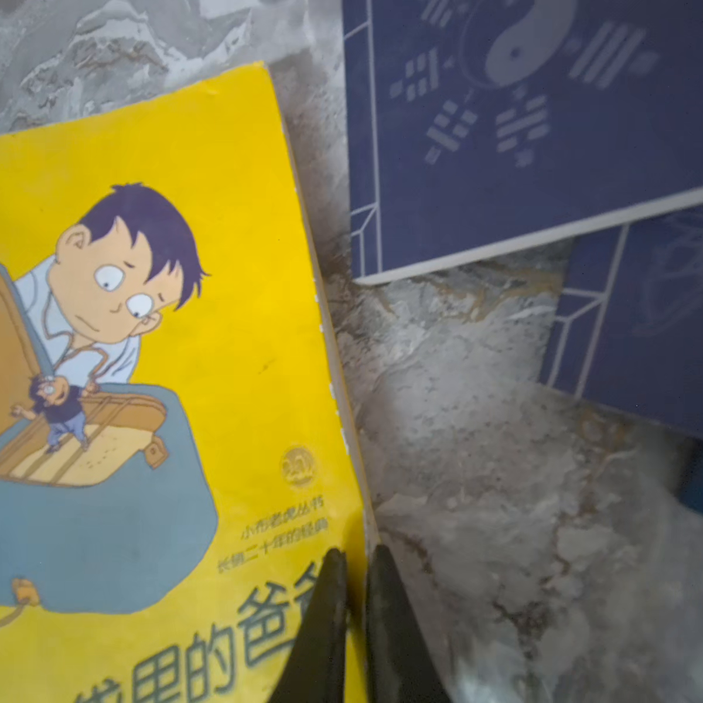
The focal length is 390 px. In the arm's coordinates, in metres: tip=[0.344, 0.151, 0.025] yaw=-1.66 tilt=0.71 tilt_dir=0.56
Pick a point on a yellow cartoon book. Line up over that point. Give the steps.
Yellow cartoon book: pixel (65, 304)
Where the gripper would land: (364, 571)
Error right in the picture ≈ -0.086 m
Error up in the picture ≈ 0.064 m
Picture right, in the arm's axes = (cos(yaw), sin(yaw)) = (cos(-1.66), sin(-1.66)) = (-0.089, -0.996)
Picture up, in the arm's axes = (-sin(yaw), cos(yaw)) = (0.996, -0.089)
Move = error right × picture right + error up × picture up = -0.086 × (-0.089, -0.996) + 0.064 × (0.996, -0.089) = (0.071, 0.080) m
Goal = tip + move = (0.344, 0.151) + (0.071, 0.080) = (0.415, 0.231) m
Distance to move = √(0.071² + 0.080²) = 0.107 m
Already lined up (within 0.02 m)? 0.107 ≥ 0.02, so no
